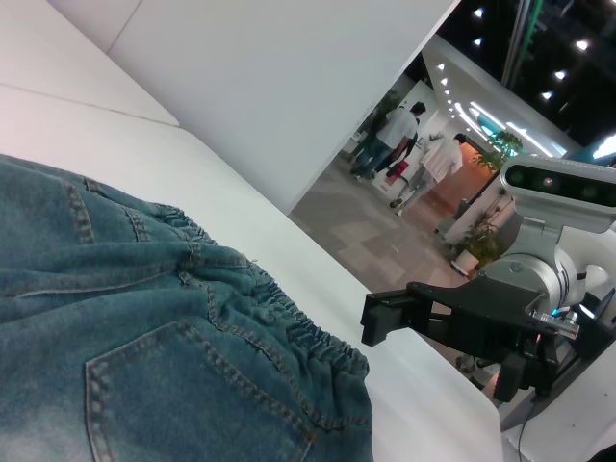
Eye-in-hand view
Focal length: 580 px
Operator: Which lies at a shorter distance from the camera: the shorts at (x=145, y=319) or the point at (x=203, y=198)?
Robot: Pretty sure it's the shorts at (x=145, y=319).
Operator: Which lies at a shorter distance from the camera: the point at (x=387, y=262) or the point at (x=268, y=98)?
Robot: Pretty sure it's the point at (x=268, y=98).
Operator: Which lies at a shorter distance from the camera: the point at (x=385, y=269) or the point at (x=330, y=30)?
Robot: Pretty sure it's the point at (x=330, y=30).
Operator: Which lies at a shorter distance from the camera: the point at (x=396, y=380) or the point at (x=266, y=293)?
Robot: Pretty sure it's the point at (x=266, y=293).
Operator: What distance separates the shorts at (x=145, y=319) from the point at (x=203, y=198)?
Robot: About 31.8cm, straight-line.
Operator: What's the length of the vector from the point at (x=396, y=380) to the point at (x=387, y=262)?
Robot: Around 316.8cm, point to point.
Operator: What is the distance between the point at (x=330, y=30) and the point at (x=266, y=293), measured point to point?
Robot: I'd say 47.8cm.
